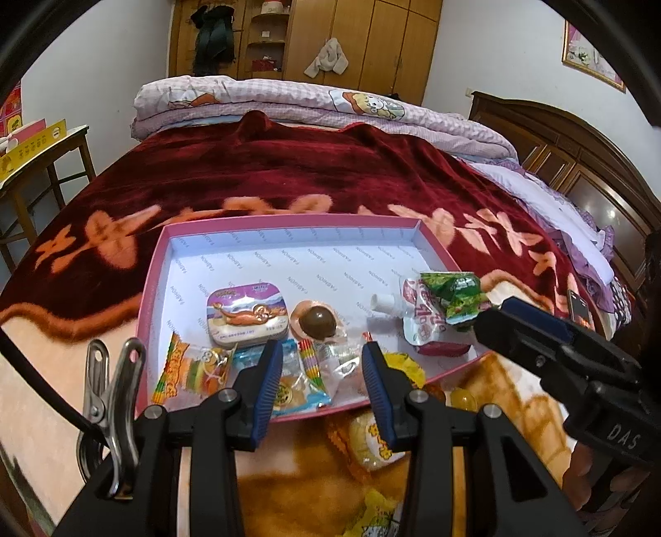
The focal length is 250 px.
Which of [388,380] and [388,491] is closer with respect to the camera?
[388,380]

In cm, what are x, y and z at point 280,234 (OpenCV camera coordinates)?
(-3.9, -4.8, 24.7)

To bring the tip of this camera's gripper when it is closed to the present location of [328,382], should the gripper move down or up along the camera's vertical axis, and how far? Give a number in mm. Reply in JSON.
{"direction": "down", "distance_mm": 29}

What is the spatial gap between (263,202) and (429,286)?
0.22 metres

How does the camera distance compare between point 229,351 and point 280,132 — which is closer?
point 229,351

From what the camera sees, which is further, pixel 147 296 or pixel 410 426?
pixel 147 296

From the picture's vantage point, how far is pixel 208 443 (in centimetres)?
5.4

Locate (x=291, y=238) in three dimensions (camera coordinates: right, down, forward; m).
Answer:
(-0.029, -0.044, 0.253)

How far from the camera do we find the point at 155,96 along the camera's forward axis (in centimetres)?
59.0

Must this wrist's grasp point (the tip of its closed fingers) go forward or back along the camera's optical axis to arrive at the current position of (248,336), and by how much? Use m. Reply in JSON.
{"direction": "forward", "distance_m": 0.034}

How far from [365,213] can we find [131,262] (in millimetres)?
300

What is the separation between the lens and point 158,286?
0.18m

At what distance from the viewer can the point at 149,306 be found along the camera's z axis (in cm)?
15.7

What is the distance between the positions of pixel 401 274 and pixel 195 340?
203 millimetres

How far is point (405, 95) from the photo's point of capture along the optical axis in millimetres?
2188

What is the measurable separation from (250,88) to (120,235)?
801 millimetres

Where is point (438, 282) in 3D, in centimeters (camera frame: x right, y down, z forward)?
(9.7, 0.0, 19.1)

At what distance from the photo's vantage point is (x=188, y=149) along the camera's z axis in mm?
472

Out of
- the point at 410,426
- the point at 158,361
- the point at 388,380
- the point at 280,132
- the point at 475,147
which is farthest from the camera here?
the point at 475,147

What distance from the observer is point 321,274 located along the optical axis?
0.772 ft

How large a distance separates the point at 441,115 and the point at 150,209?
126.6 cm

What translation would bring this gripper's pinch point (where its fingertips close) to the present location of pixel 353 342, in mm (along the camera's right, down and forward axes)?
(24, 7, 43)

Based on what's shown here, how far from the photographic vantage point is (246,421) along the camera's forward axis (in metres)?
0.07

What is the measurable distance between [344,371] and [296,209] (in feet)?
0.72

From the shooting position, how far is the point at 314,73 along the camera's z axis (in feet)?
6.31

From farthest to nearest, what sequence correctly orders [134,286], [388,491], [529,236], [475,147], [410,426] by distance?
[475,147]
[529,236]
[134,286]
[388,491]
[410,426]

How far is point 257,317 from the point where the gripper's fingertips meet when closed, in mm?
63
